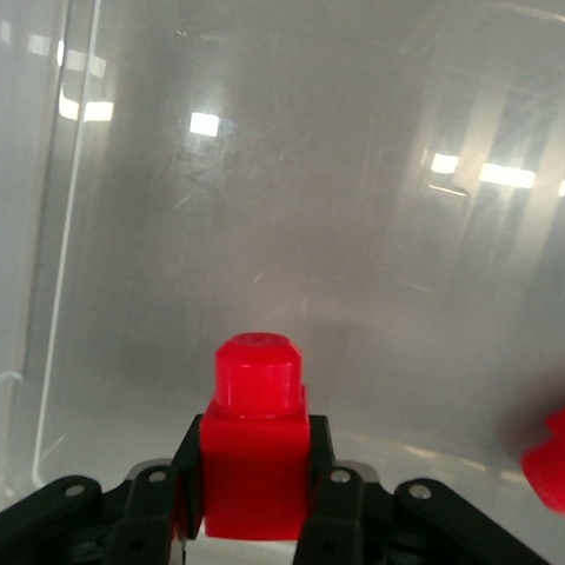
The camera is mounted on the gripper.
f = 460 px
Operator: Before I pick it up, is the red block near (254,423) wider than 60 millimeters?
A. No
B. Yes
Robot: A. No
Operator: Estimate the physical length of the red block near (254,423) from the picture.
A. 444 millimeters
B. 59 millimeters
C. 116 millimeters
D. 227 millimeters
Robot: B. 59 millimeters
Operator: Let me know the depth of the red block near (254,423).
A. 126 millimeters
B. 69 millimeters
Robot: A. 126 millimeters
